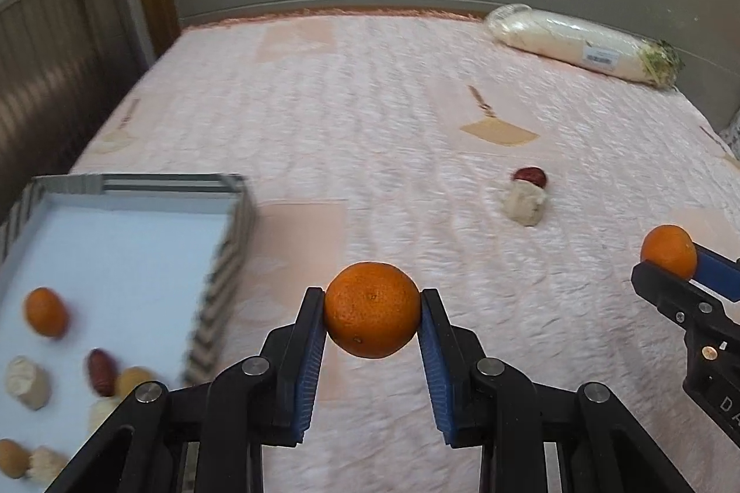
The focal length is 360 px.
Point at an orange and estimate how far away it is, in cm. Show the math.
Pixel: (373, 301)
Endpoints: (323, 310), (420, 310)
Span in the image = 420 - 323 = 97 px
Physical span ~ 3.0 cm
Depth = focal length * physical span / span in the image = 360 * 3.0 / 97 = 11.1 cm
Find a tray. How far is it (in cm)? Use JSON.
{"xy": [142, 258], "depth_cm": 20.9}
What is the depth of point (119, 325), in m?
0.176
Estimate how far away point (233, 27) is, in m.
0.500
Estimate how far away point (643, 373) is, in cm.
15.8
